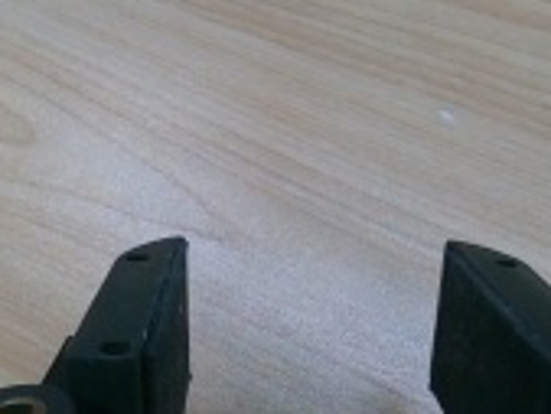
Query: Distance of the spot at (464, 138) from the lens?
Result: About 5.9 inches
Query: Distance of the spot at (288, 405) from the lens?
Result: About 4.6 inches
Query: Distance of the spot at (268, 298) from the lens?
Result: About 5.0 inches
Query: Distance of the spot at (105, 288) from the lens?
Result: About 3.4 inches
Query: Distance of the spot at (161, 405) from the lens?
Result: About 3.0 inches
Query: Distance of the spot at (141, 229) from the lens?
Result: About 5.4 inches
